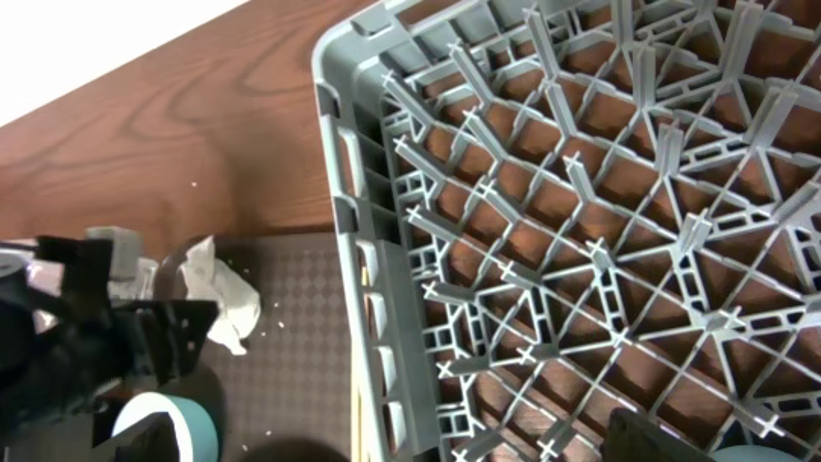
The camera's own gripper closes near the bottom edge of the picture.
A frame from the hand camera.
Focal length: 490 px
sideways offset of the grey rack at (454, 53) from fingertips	4.0 cm to the right
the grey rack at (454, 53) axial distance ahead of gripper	30.1 cm
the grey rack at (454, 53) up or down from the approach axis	up
